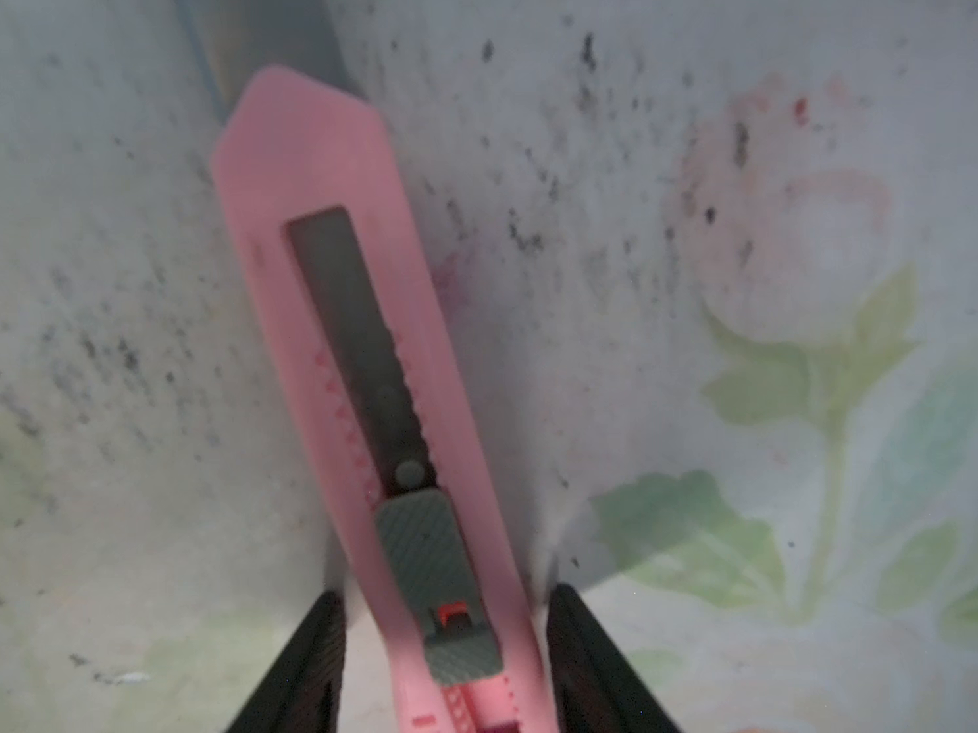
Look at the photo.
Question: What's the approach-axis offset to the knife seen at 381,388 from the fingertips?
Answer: 5 mm ahead.

